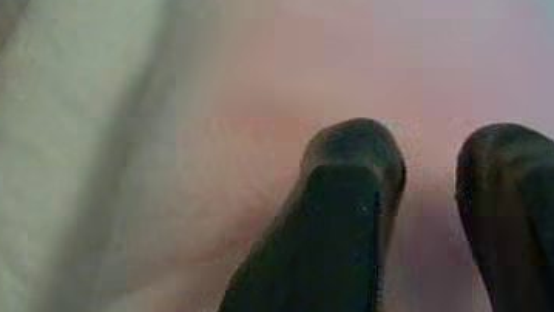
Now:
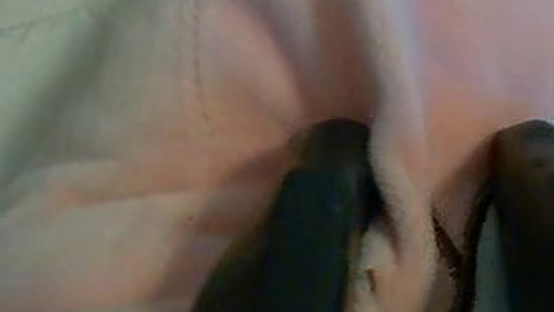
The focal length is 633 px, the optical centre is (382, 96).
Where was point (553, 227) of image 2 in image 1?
on the gripper
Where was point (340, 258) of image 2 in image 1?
on the gripper
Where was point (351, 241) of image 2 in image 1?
on the gripper
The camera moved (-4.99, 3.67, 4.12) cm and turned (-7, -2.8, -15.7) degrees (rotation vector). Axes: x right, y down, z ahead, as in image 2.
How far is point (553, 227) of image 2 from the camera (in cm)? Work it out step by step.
In image 1: it moves with the camera, so can't triangulate
Estimated depth ≈ 7.2 cm
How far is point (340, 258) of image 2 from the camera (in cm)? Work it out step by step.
In image 1: it moves with the camera, so can't triangulate
Estimated depth ≈ 6.8 cm
